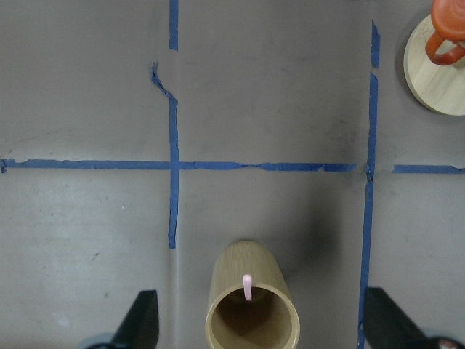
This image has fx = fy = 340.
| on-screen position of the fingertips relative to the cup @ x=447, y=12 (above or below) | below |
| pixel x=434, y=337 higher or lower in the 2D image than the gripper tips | lower |
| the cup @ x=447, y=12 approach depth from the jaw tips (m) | 0.115 |
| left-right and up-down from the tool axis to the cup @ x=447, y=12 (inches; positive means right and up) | 6.1, 6.9 |
